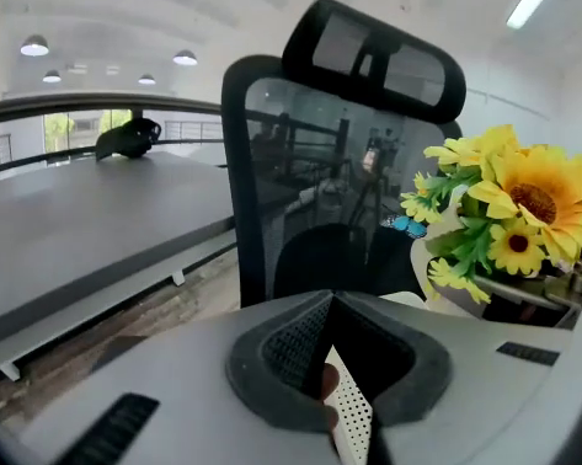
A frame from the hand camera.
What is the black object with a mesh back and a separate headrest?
An office chair
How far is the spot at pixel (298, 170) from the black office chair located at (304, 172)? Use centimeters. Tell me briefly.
Straight line: 1.1 cm.
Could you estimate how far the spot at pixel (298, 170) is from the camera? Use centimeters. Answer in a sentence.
The spot at pixel (298, 170) sits about 28.6 cm away.
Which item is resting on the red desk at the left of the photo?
The desk at the left is grey rather than red, and a black object that resembles a bag rests on it.
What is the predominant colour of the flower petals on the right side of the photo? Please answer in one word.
Yellow
